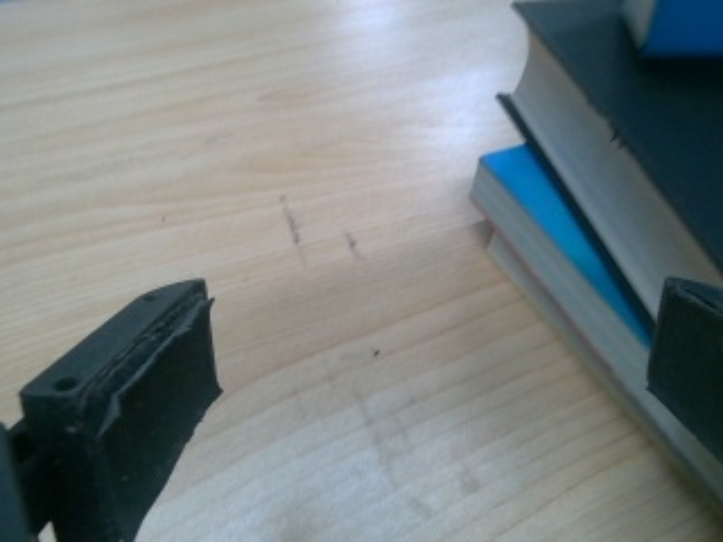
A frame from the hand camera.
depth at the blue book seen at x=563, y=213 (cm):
16.4
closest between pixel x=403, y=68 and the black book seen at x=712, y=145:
black book seen at x=712, y=145
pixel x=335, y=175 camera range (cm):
23.0
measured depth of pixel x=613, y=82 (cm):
14.3
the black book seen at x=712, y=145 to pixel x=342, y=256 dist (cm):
12.8
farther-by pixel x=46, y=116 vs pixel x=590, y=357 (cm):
10.0
